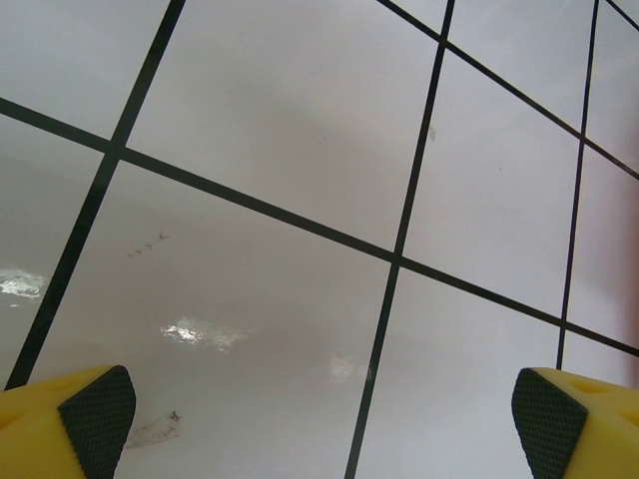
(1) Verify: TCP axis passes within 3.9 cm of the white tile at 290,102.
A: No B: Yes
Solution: A
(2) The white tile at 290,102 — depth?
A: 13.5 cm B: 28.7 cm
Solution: A
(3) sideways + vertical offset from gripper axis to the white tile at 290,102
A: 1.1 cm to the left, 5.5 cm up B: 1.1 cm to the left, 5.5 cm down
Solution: A
